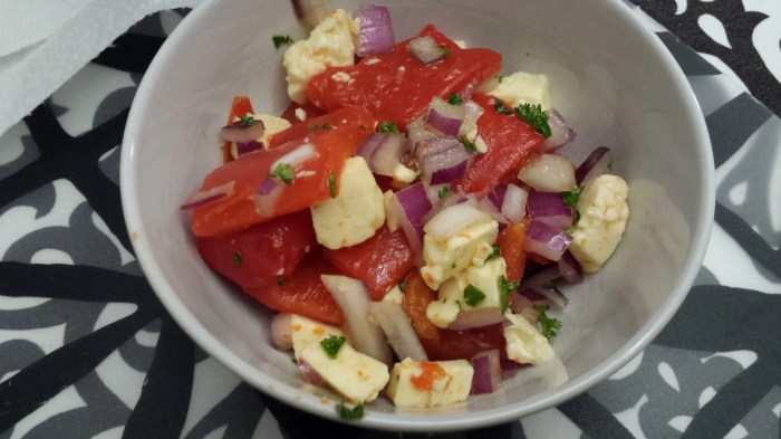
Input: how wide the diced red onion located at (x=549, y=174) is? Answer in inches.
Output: ~0.4 inches
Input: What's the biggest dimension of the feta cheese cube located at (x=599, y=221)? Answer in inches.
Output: ~1.0 inches
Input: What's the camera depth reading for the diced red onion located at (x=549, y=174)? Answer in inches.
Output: ~10.5 inches
